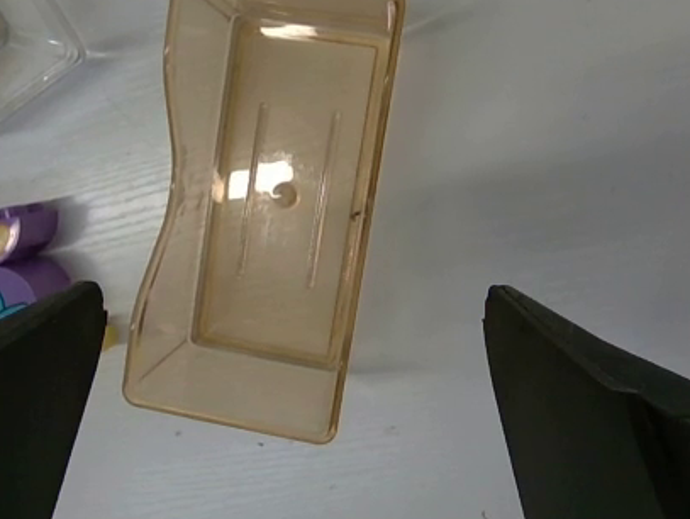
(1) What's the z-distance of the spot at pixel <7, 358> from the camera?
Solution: 0.104 meters.
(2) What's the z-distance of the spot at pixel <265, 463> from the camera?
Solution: 0.314 meters.
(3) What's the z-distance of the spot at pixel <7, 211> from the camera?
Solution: 0.279 meters.
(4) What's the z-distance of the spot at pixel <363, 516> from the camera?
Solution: 0.314 meters.
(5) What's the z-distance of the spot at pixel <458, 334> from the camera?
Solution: 0.296 meters.
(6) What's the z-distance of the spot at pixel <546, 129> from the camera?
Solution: 0.278 meters.
